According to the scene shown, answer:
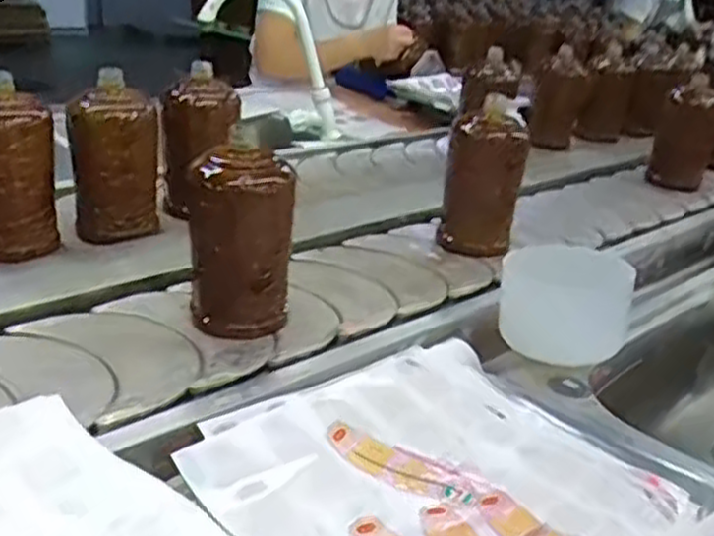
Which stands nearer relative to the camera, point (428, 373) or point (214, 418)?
point (214, 418)

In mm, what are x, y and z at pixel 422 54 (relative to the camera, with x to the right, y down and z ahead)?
(152, -495, 1827)

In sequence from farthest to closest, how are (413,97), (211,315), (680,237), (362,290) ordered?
(413,97), (680,237), (362,290), (211,315)

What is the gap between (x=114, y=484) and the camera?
1.451ft

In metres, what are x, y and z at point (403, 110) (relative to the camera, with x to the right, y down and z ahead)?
(0.105, -0.355, 1.775)

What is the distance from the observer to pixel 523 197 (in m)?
1.270

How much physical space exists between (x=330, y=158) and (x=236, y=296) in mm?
575

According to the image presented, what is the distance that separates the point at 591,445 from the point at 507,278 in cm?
20.1

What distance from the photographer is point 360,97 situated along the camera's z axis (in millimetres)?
1843

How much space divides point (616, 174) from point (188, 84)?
835mm

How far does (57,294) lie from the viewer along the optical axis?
73.6 cm

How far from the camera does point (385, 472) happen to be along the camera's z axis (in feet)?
1.865

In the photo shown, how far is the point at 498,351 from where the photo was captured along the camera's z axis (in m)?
0.775

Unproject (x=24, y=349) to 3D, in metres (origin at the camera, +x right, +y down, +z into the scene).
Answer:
(-0.275, 0.067, 0.654)

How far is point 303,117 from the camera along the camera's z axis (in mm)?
1435

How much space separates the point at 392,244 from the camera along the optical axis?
0.961 m

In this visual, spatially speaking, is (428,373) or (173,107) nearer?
(428,373)

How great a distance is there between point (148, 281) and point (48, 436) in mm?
334

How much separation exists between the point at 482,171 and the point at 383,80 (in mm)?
942

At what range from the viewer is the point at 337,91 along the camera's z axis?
6.191 ft

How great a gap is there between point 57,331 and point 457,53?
2149 millimetres

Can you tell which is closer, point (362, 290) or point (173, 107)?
point (362, 290)

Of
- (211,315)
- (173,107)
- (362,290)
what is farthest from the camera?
(173,107)
